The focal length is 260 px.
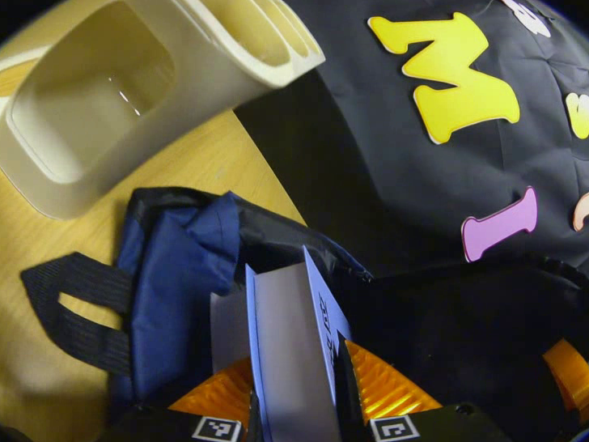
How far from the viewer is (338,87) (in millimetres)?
405

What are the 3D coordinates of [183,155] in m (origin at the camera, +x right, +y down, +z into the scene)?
(-0.139, -0.095, 0.291)

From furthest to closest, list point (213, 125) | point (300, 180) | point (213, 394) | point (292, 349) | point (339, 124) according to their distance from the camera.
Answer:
point (300, 180) → point (339, 124) → point (213, 125) → point (292, 349) → point (213, 394)

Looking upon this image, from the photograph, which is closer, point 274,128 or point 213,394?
point 213,394

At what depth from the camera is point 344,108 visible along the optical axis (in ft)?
1.409

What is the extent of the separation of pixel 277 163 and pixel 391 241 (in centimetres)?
32.8

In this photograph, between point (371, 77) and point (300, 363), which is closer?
point (300, 363)

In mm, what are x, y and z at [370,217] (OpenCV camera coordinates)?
(167, -11, 548)

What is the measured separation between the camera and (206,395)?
0.249ft

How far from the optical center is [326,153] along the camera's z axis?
0.481 meters

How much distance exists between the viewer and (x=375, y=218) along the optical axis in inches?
21.60

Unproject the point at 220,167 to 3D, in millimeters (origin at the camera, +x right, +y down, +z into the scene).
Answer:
(-108, -90, 358)

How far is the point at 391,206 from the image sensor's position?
1.719ft

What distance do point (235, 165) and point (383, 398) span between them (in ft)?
1.295

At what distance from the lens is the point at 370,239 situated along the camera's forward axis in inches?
22.94

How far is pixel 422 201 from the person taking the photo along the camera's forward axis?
508 millimetres

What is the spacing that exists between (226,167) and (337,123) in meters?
0.228

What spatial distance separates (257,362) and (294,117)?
0.453m

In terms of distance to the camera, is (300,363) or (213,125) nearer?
(300,363)

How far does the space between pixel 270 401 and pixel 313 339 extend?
0.122ft

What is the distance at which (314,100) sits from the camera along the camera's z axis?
42.0cm

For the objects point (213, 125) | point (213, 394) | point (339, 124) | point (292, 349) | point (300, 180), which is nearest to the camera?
point (213, 394)

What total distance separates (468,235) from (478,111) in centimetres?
33.9
